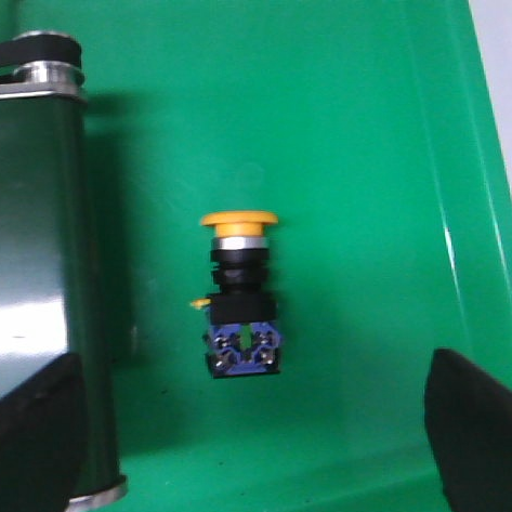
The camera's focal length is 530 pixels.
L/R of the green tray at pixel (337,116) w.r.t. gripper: right
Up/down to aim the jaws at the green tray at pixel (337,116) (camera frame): up
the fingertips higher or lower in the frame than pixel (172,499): higher
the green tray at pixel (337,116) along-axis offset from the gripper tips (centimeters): 22.0
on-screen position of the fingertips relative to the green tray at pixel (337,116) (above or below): below
